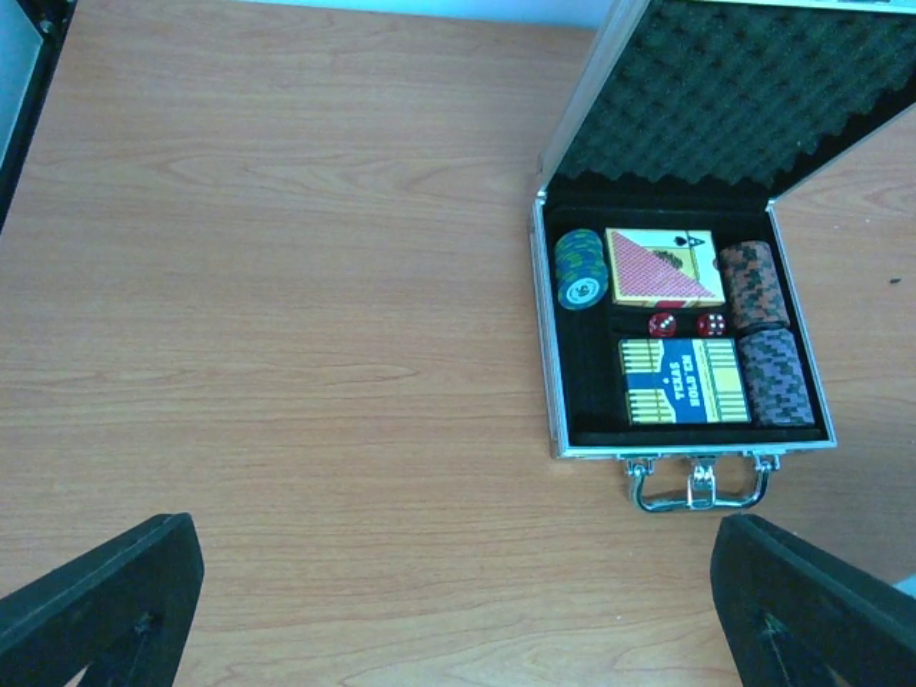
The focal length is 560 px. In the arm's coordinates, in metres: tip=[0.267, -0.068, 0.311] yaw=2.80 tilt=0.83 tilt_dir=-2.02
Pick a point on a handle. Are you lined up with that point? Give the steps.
Handle: at (702, 497)
Going straight down, the gripper lands at: (404, 567)
Offset right in the picture ≈ 0.212 m
Offset up in the picture ≈ 0.047 m
Picture right, in the arm's axes = (cos(yaw), sin(yaw)) = (cos(2.80), sin(2.80)) = (-0.942, 0.335)
Picture up, in the arm's axes = (-sin(yaw), cos(yaw)) = (-0.335, -0.942)
Move = offset right * picture right + offset up * picture up = 0.212 * (-0.942, 0.335) + 0.047 * (-0.335, -0.942) = (-0.215, 0.027) m
Target = tip + move = (0.267, -0.068) + (-0.215, 0.027) = (0.052, -0.041) m
Distance to move = sqrt((-0.215)^2 + 0.027^2) = 0.217 m
Lined up (within 0.02 m)? 0.217 >= 0.02, so no
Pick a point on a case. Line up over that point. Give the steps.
Case: at (707, 106)
Going straight down, the gripper lands at: (404, 567)
Offset right in the picture ≈ 0.184 m
Offset up in the picture ≈ 0.279 m
Picture right, in the arm's axes = (cos(yaw), sin(yaw)) = (cos(2.80), sin(2.80)) = (-0.942, 0.335)
Picture up, in the arm's axes = (-sin(yaw), cos(yaw)) = (-0.335, -0.942)
Move = offset right * picture right + offset up * picture up = 0.184 * (-0.942, 0.335) + 0.279 * (-0.335, -0.942) = (-0.267, -0.201) m
Target = tip + move = (0.267, -0.068) + (-0.267, -0.201) = (0.000, -0.269) m
Distance to move = sqrt((-0.267)^2 + (-0.201)^2) = 0.334 m
Lined up to begin with (within 0.02 m)? 0.334 >= 0.02, so no
